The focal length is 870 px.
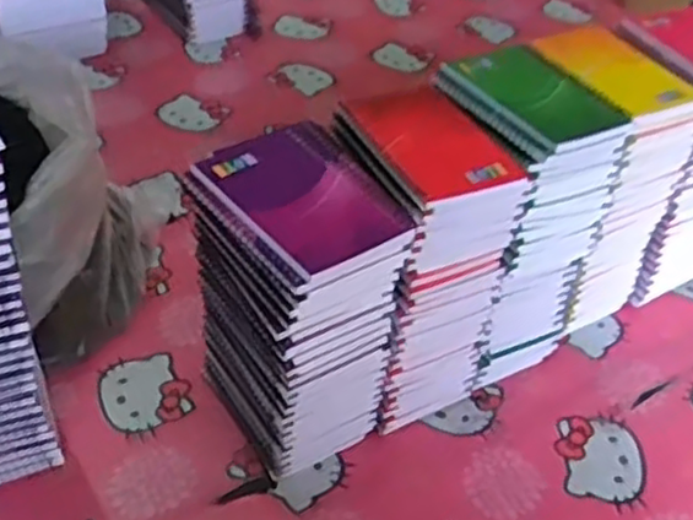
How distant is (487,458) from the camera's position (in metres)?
0.716

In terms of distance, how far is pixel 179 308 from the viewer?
2.707 feet

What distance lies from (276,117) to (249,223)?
579mm

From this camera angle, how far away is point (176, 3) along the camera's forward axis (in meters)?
1.197

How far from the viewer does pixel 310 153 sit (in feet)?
1.932

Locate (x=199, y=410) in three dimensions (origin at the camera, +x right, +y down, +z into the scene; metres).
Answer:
(-0.125, 0.128, 0.733)

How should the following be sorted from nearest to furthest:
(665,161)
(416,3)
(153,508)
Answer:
(153,508)
(665,161)
(416,3)

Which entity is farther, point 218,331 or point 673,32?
point 673,32

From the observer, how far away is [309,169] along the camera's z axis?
57.0 centimetres

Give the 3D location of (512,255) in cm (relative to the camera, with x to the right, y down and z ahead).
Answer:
(12.6, -0.3, 66.4)

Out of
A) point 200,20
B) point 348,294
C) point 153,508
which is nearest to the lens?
point 348,294

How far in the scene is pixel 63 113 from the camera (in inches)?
31.23

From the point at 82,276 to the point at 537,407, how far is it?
1.377ft

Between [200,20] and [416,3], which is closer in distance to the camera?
[200,20]

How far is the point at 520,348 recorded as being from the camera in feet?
2.538

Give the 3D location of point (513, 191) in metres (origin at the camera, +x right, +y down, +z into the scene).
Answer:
(0.115, -0.047, 0.600)

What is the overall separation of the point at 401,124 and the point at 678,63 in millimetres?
271

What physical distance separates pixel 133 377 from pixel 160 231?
182 mm

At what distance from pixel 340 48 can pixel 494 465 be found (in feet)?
2.357

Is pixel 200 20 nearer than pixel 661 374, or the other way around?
pixel 661 374

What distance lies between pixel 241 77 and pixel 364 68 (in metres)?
0.170

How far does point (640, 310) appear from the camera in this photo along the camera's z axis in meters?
0.876

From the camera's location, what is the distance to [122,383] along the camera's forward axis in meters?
0.742
